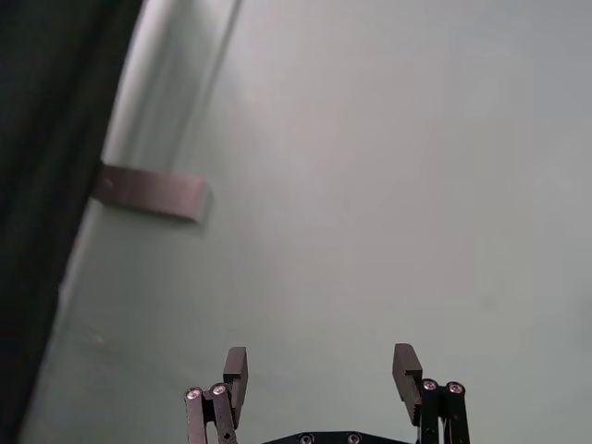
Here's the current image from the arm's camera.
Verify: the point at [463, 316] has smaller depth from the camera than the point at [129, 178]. Yes
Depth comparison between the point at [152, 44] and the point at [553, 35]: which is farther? The point at [152, 44]
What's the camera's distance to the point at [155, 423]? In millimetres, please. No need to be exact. 708 millimetres
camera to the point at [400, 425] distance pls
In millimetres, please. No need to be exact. 623 millimetres
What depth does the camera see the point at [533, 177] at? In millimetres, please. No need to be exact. 673 millimetres
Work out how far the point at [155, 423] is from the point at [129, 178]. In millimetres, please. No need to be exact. 508 millimetres
